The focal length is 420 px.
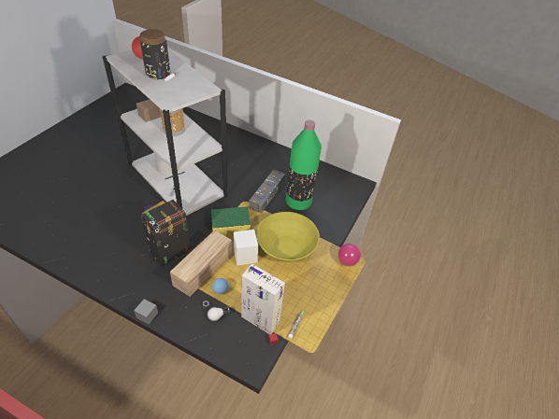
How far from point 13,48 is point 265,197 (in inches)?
35.41

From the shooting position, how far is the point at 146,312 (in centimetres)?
106.1

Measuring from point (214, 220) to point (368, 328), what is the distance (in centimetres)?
119.6

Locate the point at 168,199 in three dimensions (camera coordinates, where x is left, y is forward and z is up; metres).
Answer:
(0.351, 1.367, 0.033)

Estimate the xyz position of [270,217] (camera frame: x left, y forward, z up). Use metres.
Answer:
(0.027, 1.288, -0.025)

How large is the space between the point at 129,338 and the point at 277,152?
3.767ft

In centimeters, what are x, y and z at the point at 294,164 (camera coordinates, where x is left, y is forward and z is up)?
(-4.6, 126.3, 13.4)

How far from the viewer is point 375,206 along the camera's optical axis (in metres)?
2.72

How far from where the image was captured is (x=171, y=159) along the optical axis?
3.758 ft

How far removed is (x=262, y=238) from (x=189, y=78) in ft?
1.60

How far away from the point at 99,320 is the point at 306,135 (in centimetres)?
146.6

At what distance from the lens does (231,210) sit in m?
1.32

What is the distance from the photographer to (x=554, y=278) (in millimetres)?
2414

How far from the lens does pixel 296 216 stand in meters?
1.30

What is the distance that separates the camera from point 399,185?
287.6 cm

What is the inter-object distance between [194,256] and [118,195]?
1.317 ft

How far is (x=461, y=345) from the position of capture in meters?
2.08

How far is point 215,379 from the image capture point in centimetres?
190.2
